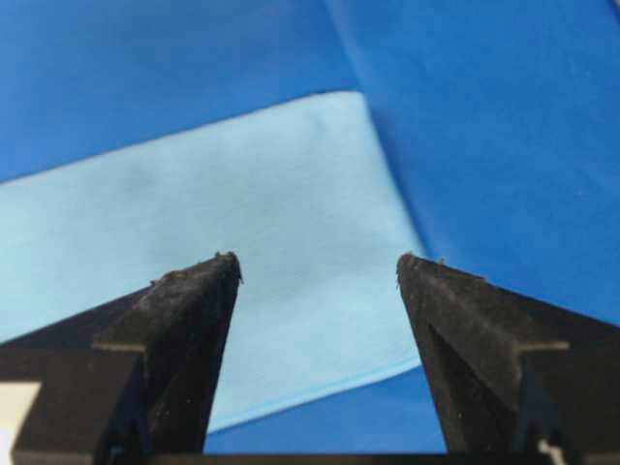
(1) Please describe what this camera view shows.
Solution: A pale blue cloth lies flat on a deeper blue surface. Two dark gripper fingers reach in from the bottom left and bottom right, and a small part of a pale yellowish object shows at the lower left edge.
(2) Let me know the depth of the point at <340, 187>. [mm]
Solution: 317
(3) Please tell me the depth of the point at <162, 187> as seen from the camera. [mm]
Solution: 305
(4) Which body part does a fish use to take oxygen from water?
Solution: A fish uses its gills to take oxygen from water.
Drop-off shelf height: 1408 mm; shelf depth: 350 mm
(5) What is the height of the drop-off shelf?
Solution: 1408 mm
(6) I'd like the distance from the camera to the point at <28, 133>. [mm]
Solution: 318
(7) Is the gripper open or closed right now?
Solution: The gripper is open, with a wide gap between its two dark fingers.
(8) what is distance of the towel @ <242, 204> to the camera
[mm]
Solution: 310
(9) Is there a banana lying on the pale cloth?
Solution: No, there is no banana on the cloth.
